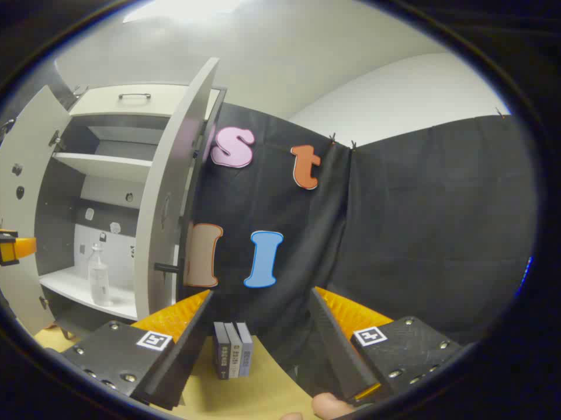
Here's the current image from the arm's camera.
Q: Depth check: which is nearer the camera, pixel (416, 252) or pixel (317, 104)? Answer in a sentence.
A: It looks like pixel (416, 252) is nearer.
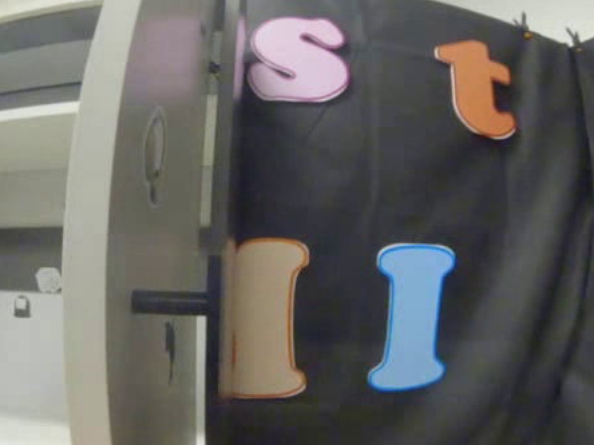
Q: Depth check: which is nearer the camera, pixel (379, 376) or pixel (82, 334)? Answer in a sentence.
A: It looks like pixel (82, 334) is nearer.
